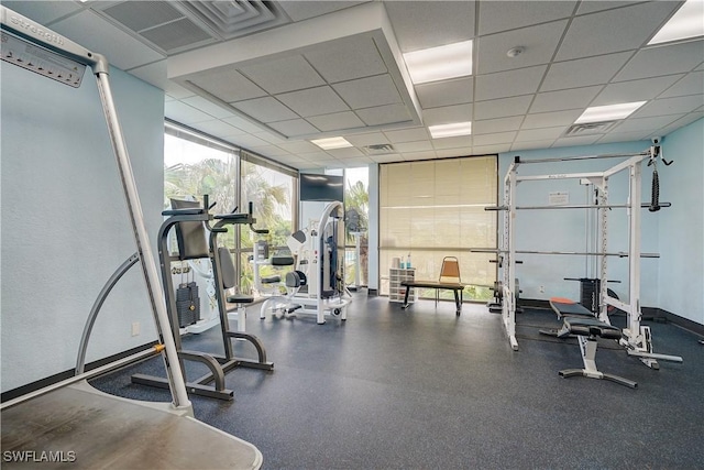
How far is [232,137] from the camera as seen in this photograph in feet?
16.2

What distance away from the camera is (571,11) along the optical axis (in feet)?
7.22

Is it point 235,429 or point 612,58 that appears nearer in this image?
point 235,429

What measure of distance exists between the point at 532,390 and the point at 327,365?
178 centimetres

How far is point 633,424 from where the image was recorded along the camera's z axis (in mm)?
2164

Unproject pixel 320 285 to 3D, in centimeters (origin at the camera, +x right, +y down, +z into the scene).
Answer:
(-45, 73, 464)

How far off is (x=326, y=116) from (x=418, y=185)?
10.1ft

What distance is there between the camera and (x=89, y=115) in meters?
2.86

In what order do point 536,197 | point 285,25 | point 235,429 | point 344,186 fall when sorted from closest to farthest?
point 235,429 < point 285,25 < point 536,197 < point 344,186

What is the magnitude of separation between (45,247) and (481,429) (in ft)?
11.5

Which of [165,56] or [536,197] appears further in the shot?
[536,197]

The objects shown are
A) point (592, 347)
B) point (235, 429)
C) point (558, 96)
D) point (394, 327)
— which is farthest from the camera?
point (394, 327)

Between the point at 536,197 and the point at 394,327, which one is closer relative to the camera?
the point at 394,327

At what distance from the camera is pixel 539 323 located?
4680 millimetres

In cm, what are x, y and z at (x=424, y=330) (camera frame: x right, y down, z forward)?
(96, 127, 426)

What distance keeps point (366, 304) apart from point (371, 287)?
35.4 inches

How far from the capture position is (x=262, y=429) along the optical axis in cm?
205

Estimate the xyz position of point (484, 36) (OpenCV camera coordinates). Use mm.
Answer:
(1028, -1535, 2492)

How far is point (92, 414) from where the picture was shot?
1730 mm

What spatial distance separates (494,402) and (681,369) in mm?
2160

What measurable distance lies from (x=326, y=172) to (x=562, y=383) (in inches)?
231

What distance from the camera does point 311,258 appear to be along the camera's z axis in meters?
5.06

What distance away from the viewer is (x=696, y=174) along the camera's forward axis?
4.19 meters
